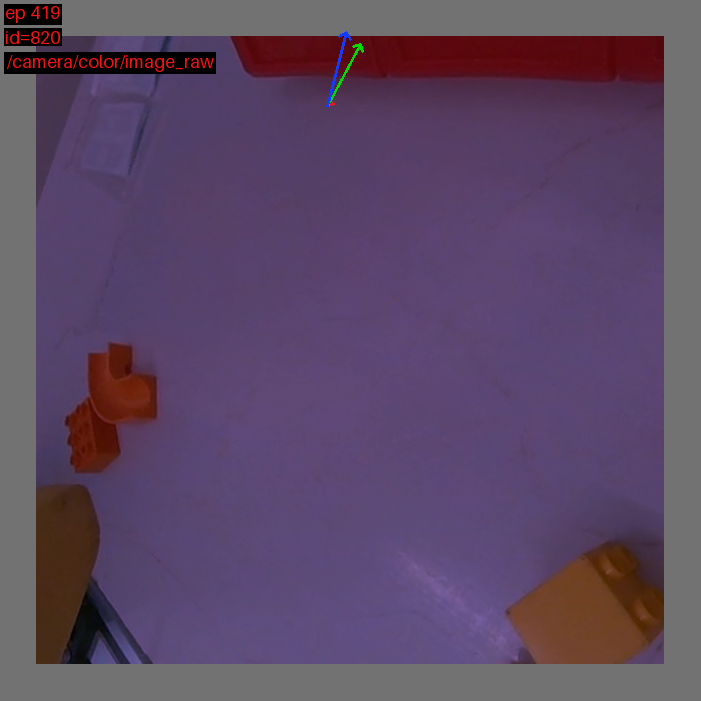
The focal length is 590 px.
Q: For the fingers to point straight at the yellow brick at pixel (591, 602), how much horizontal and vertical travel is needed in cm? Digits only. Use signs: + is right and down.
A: 6.9, 10.2
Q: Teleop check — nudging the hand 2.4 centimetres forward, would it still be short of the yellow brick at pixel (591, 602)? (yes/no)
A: Yes.
